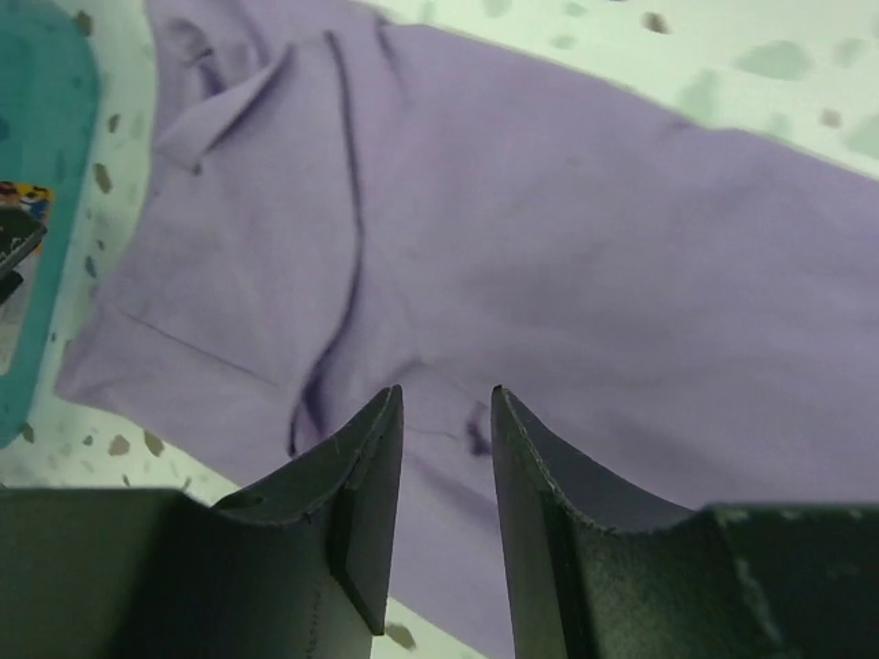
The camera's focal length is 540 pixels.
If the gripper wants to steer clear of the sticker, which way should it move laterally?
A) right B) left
A
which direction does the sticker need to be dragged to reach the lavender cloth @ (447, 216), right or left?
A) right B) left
A
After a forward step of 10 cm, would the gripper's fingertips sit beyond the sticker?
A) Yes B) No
B
